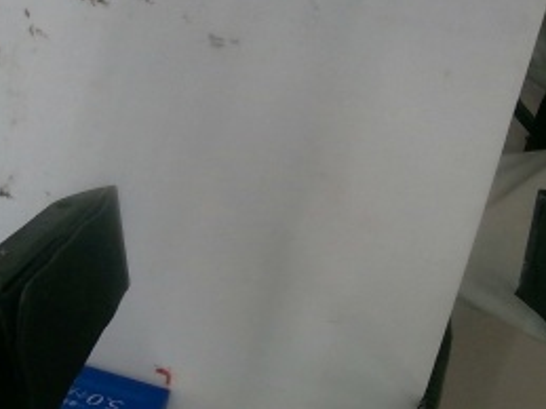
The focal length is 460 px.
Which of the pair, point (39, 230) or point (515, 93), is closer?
point (39, 230)

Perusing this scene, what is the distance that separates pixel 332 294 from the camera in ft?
0.84

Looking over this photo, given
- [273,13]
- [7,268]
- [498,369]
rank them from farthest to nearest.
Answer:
[498,369], [273,13], [7,268]

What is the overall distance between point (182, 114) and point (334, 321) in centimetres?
14.2

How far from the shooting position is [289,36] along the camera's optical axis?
24.1 cm

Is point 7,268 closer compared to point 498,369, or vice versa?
point 7,268

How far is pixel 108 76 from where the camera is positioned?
0.25 m

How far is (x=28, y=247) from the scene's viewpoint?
71 mm

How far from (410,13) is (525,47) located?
6.4 centimetres

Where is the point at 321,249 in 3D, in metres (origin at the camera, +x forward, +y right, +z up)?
(0.253, 0.027, -0.025)

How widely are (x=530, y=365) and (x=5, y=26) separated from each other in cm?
109.6

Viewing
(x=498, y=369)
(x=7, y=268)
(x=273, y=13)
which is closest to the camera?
(x=7, y=268)

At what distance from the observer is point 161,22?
0.794 feet

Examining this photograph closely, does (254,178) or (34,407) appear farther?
(254,178)

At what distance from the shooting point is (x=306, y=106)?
245mm

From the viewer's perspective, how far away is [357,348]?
25.9 centimetres

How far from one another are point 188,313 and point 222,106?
4.59 inches

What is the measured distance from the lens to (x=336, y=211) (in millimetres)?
251

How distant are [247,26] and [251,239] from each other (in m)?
0.12

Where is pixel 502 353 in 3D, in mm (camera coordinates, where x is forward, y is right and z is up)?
(969, 488, -316)

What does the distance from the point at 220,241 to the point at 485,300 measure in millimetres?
262

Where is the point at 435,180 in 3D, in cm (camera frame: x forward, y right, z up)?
(24.7, 8.8, 1.3)

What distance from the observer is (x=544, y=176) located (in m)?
0.40
